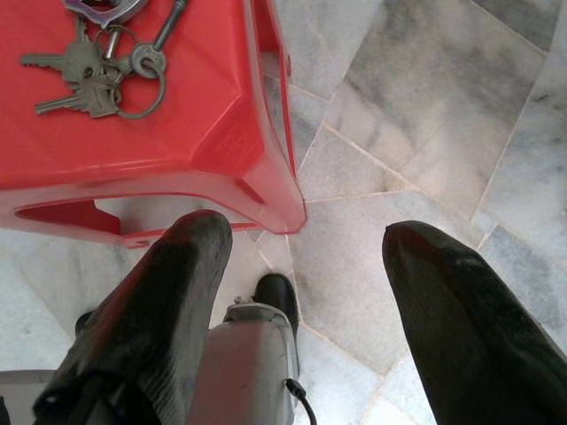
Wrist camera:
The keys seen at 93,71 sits 193 millimetres from the camera.
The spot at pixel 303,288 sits 625 millimetres from the camera.
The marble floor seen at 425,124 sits 633 millimetres from the camera.
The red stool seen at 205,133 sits 197 millimetres from the camera.
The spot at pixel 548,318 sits 616 millimetres from the camera.
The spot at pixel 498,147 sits 631 millimetres from the camera.
